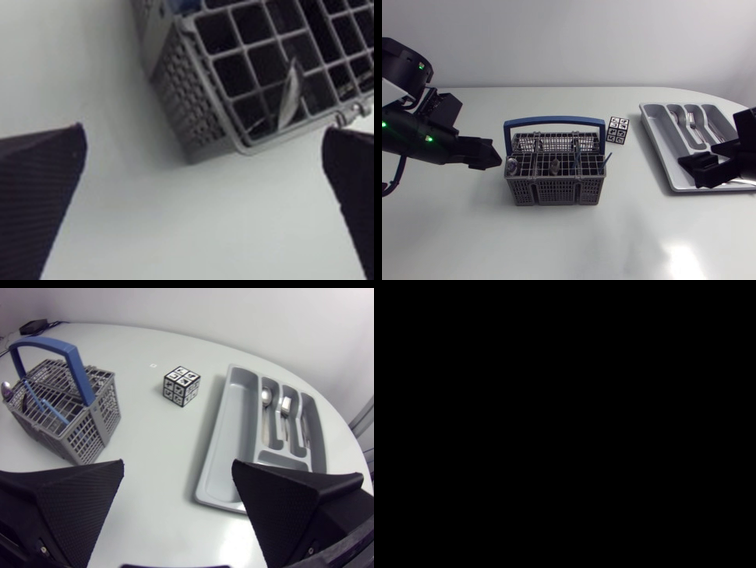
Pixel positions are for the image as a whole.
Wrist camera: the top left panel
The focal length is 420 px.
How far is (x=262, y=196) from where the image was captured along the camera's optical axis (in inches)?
11.52

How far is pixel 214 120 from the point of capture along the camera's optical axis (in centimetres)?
17.6

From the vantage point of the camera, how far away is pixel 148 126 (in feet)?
0.93

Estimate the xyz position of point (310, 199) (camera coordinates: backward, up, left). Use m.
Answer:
(-0.299, -0.047, -0.089)

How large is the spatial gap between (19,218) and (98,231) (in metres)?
0.20

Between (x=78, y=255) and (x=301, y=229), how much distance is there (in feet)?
0.51

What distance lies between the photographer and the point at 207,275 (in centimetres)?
27.8

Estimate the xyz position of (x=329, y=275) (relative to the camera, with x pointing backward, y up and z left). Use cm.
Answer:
(-29.5, -10.7, -10.4)

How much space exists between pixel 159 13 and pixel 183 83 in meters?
0.04

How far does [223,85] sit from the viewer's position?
0.573 feet

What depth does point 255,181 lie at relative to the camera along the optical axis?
0.29 m

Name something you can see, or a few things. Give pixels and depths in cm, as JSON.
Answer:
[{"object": "basket", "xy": [323, 10], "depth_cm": 18.0}]

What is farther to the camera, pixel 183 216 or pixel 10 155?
pixel 183 216

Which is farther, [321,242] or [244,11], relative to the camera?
[321,242]

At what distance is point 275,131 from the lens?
17.3cm

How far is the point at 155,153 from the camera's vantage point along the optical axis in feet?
0.93

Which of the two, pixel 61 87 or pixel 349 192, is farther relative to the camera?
pixel 61 87

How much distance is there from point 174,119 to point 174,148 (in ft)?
0.11
